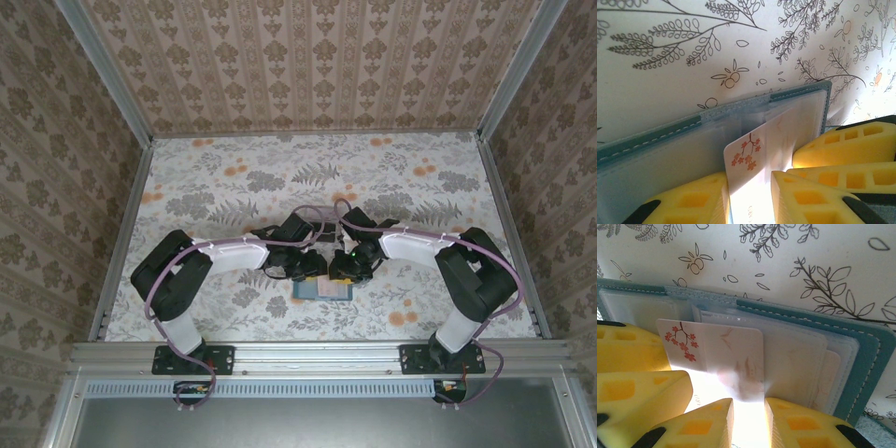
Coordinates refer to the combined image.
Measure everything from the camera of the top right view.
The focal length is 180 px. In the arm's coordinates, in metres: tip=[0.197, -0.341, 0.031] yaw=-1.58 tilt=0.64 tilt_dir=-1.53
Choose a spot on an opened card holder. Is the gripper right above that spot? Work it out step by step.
Opened card holder: pixel (663, 156)
Where the gripper would land: (749, 176)
Error right in the picture ≈ -0.035 m
Error up in the picture ≈ 0.025 m
Picture right, in the arm's axes = (cos(yaw), sin(yaw)) = (cos(-1.58), sin(-1.58)) = (-0.009, -1.000)
Picture up, in the arm's axes = (-sin(yaw), cos(yaw)) = (1.000, -0.009)
Move = error right × picture right + error up × picture up = -0.035 × (-0.009, -1.000) + 0.025 × (1.000, -0.009) = (0.025, 0.035) m
Goal = tip + move = (0.197, -0.341) + (0.025, 0.035) = (0.222, -0.306) m
Distance to move = √(0.025² + 0.035²) = 0.043 m
Lined up (within 0.02 m)? 0.043 ≥ 0.02, so no
